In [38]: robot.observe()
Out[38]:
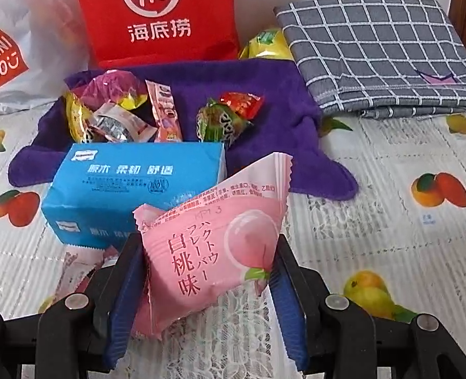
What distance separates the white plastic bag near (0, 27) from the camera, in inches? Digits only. 12.7
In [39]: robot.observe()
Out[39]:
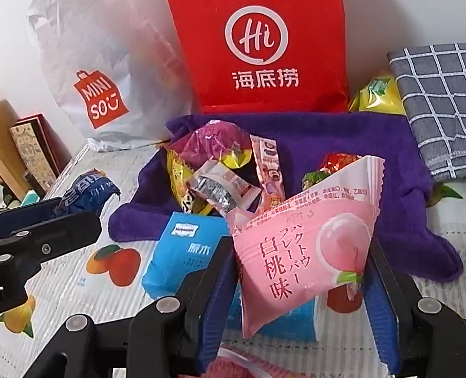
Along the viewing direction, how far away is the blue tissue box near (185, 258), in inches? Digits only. 10.6
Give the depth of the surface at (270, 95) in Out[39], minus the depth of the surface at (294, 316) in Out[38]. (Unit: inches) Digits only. 13.8
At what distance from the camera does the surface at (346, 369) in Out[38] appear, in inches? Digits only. 2.2
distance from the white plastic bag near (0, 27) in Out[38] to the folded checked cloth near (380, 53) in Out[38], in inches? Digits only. 22.9
